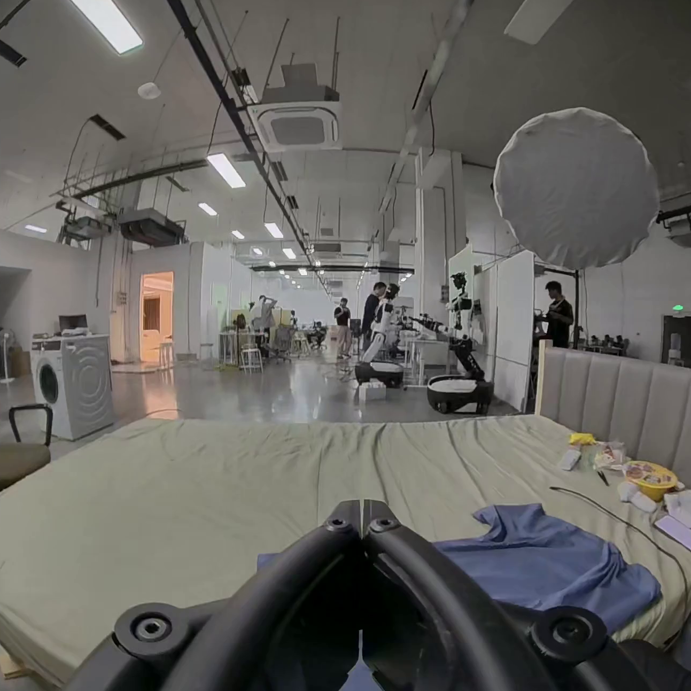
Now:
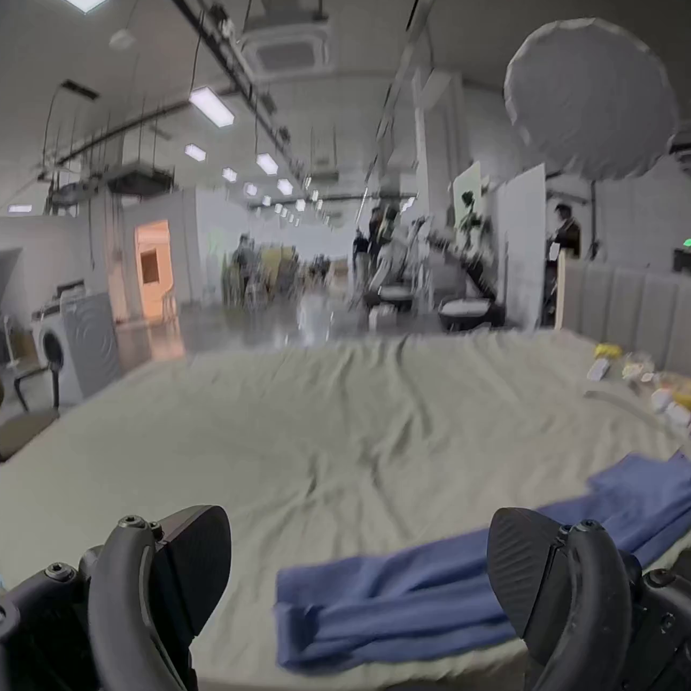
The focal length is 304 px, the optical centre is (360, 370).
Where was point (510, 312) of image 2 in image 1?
[497, 390]
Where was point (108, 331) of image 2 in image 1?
[104, 376]
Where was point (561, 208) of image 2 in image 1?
[551, 285]
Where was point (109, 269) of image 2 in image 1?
[112, 309]
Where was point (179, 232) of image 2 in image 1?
[183, 284]
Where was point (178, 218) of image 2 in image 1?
[184, 271]
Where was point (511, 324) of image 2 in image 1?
[497, 403]
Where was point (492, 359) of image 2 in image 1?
[466, 450]
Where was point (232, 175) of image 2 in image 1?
[240, 235]
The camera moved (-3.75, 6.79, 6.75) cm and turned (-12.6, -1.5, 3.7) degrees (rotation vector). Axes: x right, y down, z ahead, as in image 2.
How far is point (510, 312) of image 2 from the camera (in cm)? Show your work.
In image 1: (497, 390)
Lens distortion: too large to triangulate
Estimated depth ≈ 341.7 cm
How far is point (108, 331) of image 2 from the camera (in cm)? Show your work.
In image 1: (104, 376)
Lens distortion: too large to triangulate
Estimated depth ≈ 203.8 cm
